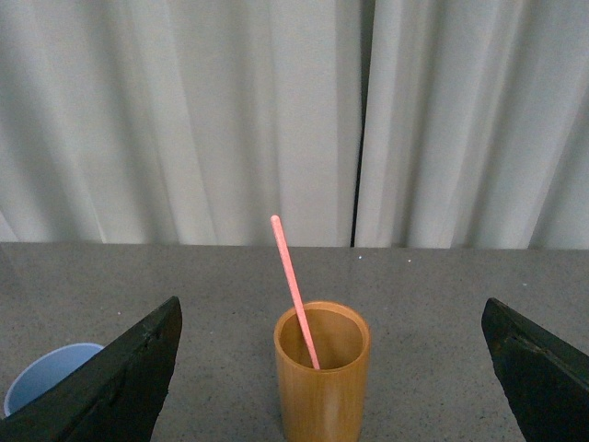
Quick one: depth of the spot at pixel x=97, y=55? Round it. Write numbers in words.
Fifty-two centimetres
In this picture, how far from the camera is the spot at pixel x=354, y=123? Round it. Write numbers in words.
Fifty-six centimetres
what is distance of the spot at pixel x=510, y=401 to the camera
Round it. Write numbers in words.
Nine centimetres
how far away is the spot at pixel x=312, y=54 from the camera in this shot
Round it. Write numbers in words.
Forty-nine centimetres
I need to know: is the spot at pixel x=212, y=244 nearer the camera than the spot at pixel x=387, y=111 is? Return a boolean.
False
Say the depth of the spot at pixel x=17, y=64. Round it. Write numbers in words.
Fifty-six centimetres
